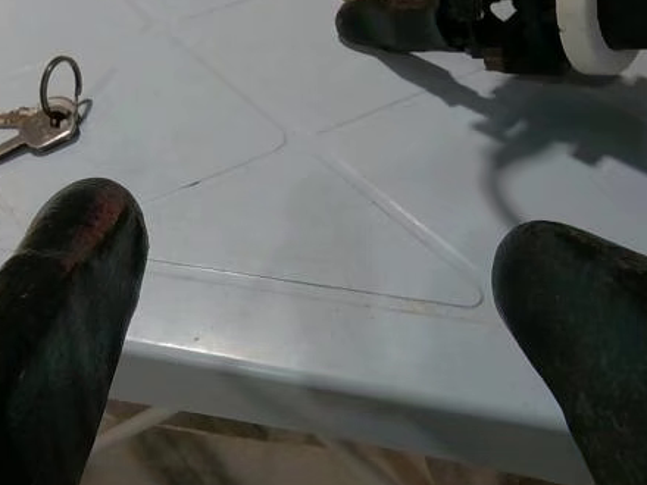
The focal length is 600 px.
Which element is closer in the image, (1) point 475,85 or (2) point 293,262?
(2) point 293,262

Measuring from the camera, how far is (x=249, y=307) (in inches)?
7.44

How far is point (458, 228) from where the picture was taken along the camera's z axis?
0.209 metres

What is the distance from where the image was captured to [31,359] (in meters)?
0.061

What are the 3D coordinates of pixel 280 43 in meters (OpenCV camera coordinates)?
(-0.021, -0.096, 0.278)

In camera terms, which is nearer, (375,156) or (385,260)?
(385,260)

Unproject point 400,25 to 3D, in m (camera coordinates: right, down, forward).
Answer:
(0.033, -0.092, 0.249)

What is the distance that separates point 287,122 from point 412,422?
0.127 m

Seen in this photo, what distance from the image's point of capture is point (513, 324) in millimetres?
103

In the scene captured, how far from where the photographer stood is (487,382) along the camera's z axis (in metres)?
0.175

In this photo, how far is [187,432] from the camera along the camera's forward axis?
2.984ft

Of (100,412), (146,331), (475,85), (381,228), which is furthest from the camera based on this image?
(475,85)

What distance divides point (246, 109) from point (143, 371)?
11.7 centimetres

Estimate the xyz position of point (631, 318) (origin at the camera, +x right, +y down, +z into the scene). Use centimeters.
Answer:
(3.7, 0.9, 7.5)

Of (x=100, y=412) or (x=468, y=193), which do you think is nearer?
(x=100, y=412)

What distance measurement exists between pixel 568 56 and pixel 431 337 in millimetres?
112

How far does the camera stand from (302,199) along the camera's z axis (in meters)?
0.217

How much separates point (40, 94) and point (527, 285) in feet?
0.685

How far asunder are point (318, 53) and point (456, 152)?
8.6 centimetres

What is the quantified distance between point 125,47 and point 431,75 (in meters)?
0.145

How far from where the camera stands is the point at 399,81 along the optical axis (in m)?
0.259

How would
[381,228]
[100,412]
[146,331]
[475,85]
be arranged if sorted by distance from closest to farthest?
[100,412]
[146,331]
[381,228]
[475,85]

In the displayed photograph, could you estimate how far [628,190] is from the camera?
0.723 feet
